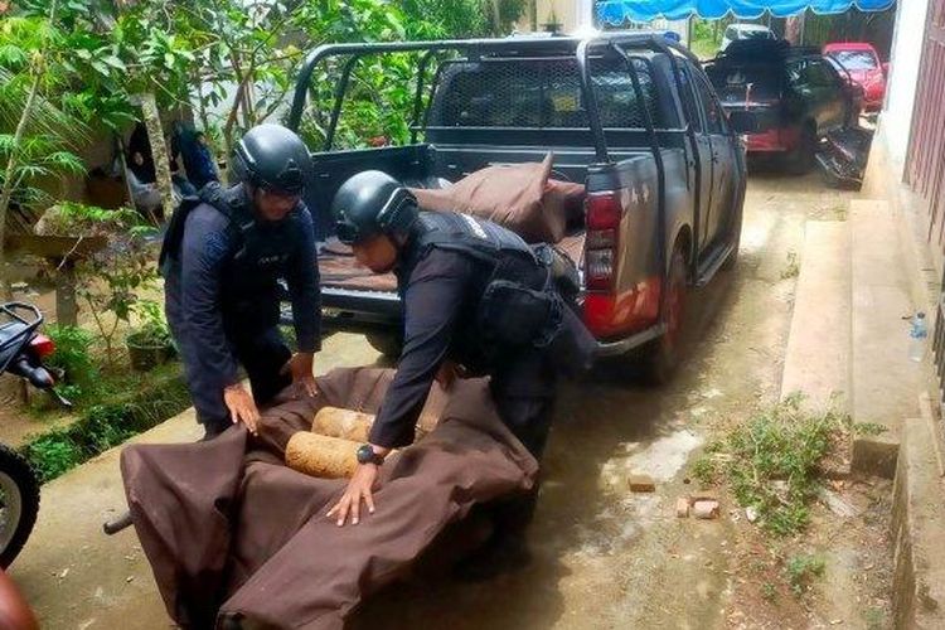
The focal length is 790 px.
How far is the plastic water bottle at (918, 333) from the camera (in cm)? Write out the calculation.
Opposite edges: (919, 311), (916, 361)
Real size ~ 24.8 cm
Size in pixels = sqrt((919 - 916)**2 + (361 - 311)**2) = 50 px
Depth = focal length * real size / size in pixels = 790 * 24.8 / 50 = 391.8 cm
